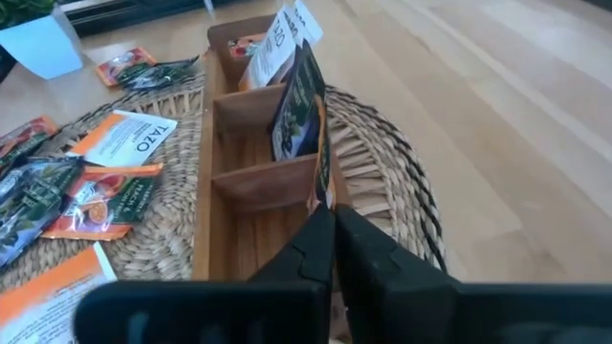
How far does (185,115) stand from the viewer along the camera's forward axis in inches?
11.91

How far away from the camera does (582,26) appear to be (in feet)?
1.026

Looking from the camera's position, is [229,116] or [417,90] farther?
[417,90]

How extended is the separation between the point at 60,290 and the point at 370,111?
0.257 meters

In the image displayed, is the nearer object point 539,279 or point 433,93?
point 539,279

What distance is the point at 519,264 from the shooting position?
0.173 m

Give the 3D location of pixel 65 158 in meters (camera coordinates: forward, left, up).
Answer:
(0.277, 0.216, 0.013)

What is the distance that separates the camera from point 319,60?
0.341 meters

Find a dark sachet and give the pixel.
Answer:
(298,105)

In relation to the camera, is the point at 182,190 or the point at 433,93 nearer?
the point at 182,190

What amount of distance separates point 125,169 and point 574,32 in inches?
17.37

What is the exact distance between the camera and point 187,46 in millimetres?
401

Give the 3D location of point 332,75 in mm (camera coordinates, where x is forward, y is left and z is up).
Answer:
(318, -26, 99)

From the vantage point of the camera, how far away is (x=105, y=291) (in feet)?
0.116

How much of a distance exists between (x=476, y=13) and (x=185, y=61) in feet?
1.133

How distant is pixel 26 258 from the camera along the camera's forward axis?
0.216m

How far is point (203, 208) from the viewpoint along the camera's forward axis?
0.165 m

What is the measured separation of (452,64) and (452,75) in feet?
0.061
